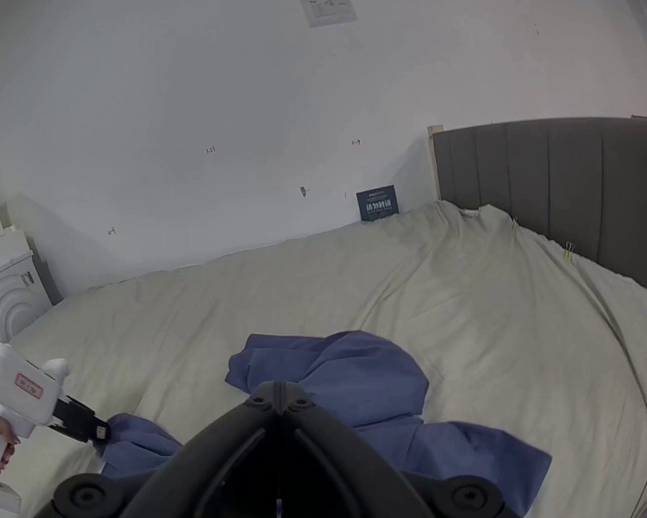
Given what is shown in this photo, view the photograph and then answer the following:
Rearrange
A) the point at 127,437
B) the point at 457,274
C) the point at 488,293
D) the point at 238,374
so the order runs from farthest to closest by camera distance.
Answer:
the point at 457,274, the point at 488,293, the point at 238,374, the point at 127,437

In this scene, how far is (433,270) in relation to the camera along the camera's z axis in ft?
1.859

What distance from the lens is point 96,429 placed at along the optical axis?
22.7cm

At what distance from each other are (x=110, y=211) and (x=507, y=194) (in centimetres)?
159.7

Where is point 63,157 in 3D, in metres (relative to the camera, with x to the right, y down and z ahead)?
(-1.322, -0.554, 0.926)

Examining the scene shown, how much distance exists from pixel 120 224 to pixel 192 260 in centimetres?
42.5

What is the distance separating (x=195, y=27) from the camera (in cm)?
84.5

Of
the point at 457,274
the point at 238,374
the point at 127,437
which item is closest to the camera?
the point at 127,437

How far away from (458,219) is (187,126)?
43.47 inches

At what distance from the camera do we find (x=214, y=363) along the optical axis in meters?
0.433

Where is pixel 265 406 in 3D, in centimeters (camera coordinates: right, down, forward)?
(-1.8, 5.0, 8.3)

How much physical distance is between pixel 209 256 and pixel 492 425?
1.207 meters

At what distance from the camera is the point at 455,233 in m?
0.703

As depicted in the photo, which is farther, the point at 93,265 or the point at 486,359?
the point at 93,265

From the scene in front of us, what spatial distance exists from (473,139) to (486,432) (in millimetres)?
820

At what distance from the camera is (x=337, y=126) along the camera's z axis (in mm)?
1080

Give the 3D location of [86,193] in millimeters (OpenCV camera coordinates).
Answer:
(-1179, -346, 1013)

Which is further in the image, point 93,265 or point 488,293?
point 93,265

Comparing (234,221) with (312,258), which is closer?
(312,258)

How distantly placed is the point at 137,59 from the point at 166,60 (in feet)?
0.531

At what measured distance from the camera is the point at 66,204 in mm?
1008

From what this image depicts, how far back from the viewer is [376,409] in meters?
0.273

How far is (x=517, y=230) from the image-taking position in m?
0.590
